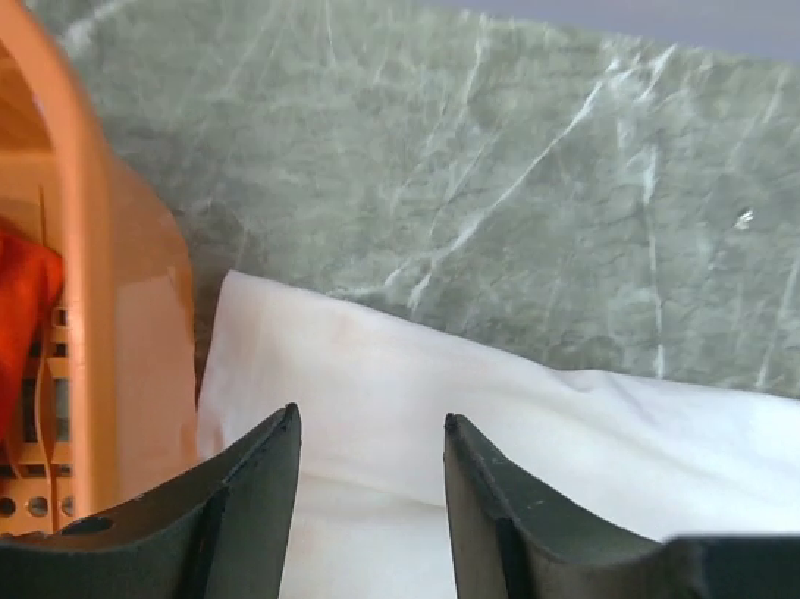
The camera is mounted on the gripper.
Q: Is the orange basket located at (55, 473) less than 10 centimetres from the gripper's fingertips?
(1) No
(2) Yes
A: (1)
